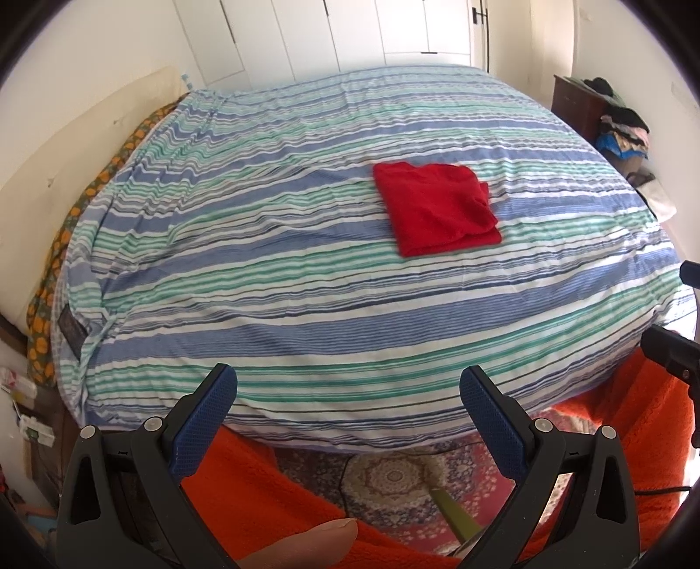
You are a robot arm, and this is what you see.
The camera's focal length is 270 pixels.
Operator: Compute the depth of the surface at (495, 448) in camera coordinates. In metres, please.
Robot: Close to 0.070 metres.
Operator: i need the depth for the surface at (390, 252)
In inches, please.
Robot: Approximately 16.3 inches.
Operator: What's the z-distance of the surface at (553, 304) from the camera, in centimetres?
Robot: Depth: 30.6 centimetres.
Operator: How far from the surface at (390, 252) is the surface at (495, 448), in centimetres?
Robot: 36.3 centimetres or so.
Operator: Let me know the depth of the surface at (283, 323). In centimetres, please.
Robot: 37.8 centimetres or so.
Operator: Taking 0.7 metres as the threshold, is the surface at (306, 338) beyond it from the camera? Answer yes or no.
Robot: no
